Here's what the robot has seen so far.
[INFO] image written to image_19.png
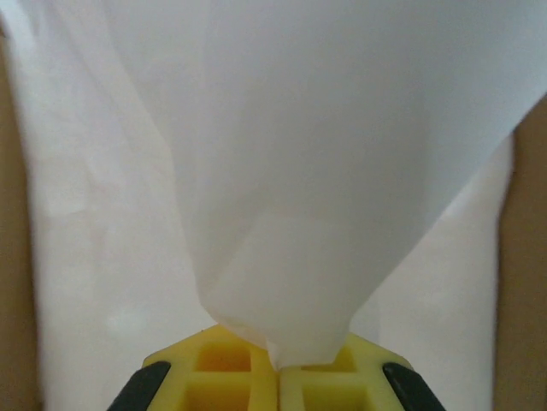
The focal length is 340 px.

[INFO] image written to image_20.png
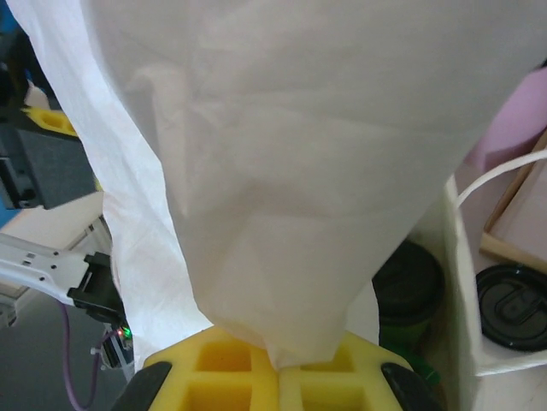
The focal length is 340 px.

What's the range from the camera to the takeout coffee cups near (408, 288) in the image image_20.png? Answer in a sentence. The takeout coffee cups near (408, 288) in the image image_20.png is at a depth of 28.1 cm.
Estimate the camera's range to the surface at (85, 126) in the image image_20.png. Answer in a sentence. Seen from the camera, the surface at (85, 126) in the image image_20.png lies at a depth of 13.1 cm.
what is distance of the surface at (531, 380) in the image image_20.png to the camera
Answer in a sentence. Along the camera's viewing axis, the surface at (531, 380) in the image image_20.png is 32.9 cm out.
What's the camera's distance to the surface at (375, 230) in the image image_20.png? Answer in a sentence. The camera is separated from the surface at (375, 230) in the image image_20.png by 5.8 cm.
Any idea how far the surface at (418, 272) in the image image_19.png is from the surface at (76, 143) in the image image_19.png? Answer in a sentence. The estimated distance from the surface at (76, 143) in the image image_19.png to the surface at (418, 272) in the image image_19.png is 14.5 cm.
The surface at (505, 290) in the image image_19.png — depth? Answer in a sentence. The distance from the camera to the surface at (505, 290) in the image image_19.png is 13.1 cm.
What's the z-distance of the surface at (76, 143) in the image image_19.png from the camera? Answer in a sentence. The surface at (76, 143) in the image image_19.png lies at roughly 13.5 cm from the camera.
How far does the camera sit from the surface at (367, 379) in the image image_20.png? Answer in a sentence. The scene depth at the surface at (367, 379) in the image image_20.png is 5.9 cm.
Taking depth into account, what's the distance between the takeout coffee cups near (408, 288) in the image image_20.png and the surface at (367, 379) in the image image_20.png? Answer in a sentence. A straight line from the takeout coffee cups near (408, 288) in the image image_20.png to the surface at (367, 379) in the image image_20.png would be 24.7 cm long.
